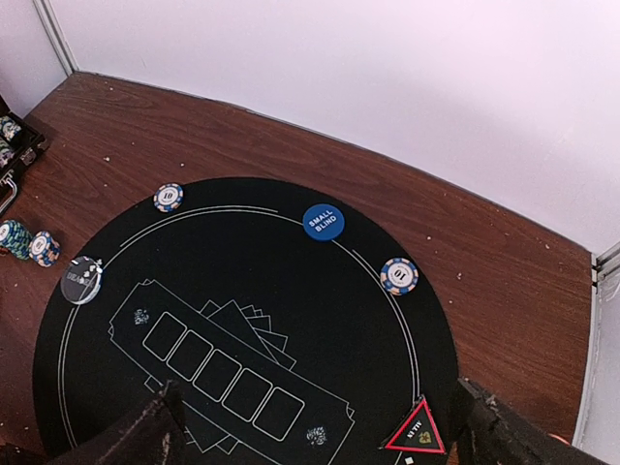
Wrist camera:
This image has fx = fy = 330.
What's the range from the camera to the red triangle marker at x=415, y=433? Around 0.259 meters
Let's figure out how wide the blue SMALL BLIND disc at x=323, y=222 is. Around 0.048 meters
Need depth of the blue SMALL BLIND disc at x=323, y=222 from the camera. Around 0.382 meters
